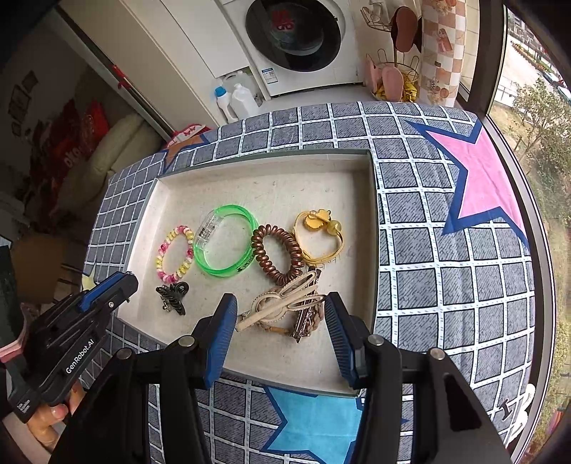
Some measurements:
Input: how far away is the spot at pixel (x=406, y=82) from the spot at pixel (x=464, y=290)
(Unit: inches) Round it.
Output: Looks like 50in.
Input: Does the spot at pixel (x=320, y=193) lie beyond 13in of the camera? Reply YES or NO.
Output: NO
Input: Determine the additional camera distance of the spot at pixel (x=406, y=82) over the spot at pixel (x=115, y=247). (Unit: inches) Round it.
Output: The gap is 19in.
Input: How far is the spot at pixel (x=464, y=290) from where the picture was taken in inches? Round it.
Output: About 6in.
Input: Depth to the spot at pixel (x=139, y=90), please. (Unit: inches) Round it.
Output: 27in.
